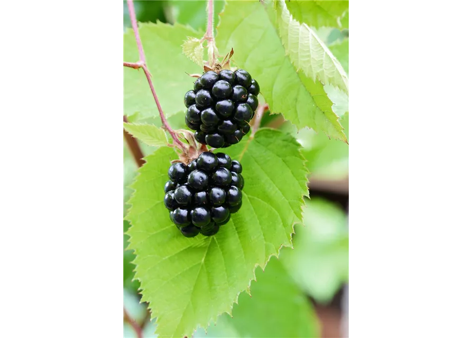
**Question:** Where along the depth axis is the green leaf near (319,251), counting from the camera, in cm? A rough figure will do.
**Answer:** 26 centimetres.

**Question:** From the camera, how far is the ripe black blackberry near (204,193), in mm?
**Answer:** 166 millimetres.

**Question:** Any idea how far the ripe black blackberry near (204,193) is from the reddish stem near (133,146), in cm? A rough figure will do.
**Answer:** 6 centimetres.

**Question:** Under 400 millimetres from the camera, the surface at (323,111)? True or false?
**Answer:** True.

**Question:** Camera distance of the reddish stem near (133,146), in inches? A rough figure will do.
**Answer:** 9 inches.

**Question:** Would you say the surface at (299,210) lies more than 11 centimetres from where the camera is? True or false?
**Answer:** True.

